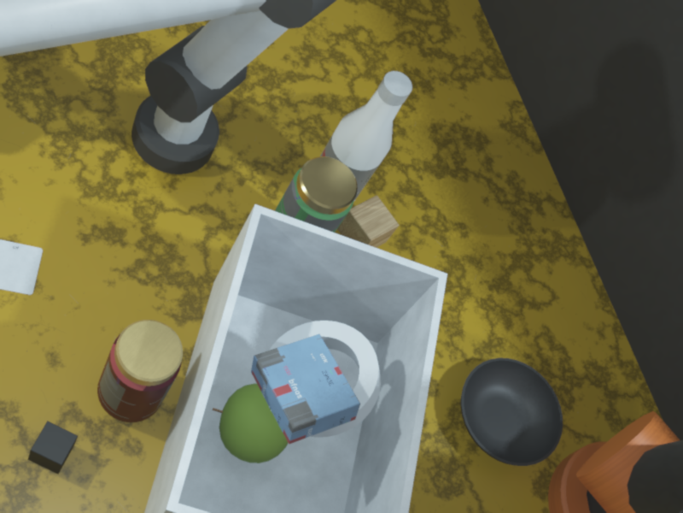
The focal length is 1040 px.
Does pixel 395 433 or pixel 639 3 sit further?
pixel 639 3

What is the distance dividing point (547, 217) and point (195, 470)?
0.57 meters

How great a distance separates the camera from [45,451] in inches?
37.23

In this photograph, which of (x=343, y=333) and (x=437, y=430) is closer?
(x=343, y=333)

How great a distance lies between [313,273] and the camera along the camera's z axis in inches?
41.19

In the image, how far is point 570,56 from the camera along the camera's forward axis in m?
1.29

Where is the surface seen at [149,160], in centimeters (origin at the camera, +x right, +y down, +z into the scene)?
(-21.2, -10.6, 114.4)

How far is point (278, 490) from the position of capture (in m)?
1.03

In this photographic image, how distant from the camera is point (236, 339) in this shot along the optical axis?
1091mm

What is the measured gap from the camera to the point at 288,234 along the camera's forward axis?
99.5 centimetres

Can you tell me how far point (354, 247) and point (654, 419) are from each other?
0.35 m

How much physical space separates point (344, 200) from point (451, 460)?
0.31 metres

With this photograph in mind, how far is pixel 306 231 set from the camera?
98.4cm

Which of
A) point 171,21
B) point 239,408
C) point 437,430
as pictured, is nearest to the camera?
point 171,21

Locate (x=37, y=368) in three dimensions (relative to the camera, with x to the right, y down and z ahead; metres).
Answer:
(-0.297, 0.109, 1.009)

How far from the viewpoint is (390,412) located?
3.311ft

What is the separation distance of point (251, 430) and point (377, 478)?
0.418 feet

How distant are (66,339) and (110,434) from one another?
10.8 cm

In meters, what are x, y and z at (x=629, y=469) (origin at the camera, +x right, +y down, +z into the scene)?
(0.285, 0.210, 1.023)

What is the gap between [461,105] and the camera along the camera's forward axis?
1355 millimetres

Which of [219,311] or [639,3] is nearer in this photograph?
[219,311]

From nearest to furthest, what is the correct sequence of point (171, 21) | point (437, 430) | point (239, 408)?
point (171, 21) < point (239, 408) < point (437, 430)

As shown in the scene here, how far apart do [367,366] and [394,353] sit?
0.340 ft
